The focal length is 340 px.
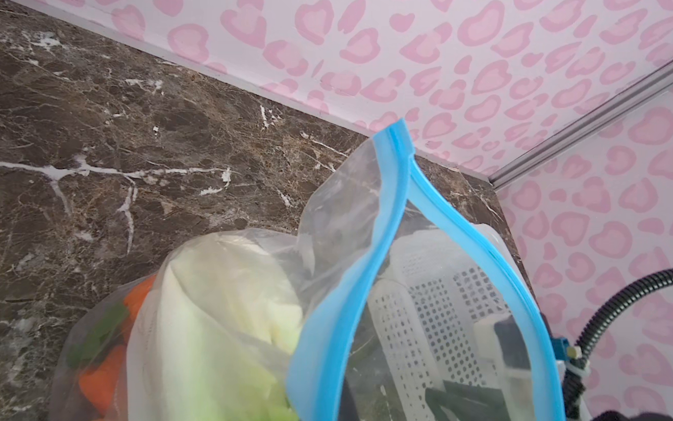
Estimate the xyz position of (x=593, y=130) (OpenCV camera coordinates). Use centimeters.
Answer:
(56.5, -16.7, 76.6)

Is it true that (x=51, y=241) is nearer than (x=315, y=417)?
No

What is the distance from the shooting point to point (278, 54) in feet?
1.732

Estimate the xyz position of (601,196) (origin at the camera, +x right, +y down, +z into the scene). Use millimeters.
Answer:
(566, -29, 749)

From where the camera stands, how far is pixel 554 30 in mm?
571

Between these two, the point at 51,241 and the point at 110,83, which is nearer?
the point at 51,241

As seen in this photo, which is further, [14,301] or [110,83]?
[110,83]

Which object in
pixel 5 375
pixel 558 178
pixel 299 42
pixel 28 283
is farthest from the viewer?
pixel 558 178

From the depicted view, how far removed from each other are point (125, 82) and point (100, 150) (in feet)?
0.329

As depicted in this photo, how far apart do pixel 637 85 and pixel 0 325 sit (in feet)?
3.345

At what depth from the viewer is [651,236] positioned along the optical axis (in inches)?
26.60

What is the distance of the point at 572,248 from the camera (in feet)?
2.563

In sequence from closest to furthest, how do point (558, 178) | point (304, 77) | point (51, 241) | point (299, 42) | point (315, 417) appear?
point (315, 417) < point (51, 241) < point (299, 42) < point (304, 77) < point (558, 178)

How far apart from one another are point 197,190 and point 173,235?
2.44 inches

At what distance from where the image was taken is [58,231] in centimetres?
30.8

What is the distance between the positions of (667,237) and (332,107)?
664mm

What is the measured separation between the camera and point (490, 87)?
25.79 inches

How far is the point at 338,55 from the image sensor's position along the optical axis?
21.48 inches

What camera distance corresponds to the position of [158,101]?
0.428 metres

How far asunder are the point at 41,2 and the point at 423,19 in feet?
1.647

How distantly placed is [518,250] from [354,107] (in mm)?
554

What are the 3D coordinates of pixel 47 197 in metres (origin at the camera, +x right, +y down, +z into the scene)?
(-0.272, -0.012, 0.314)

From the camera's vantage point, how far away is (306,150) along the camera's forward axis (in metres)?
0.544
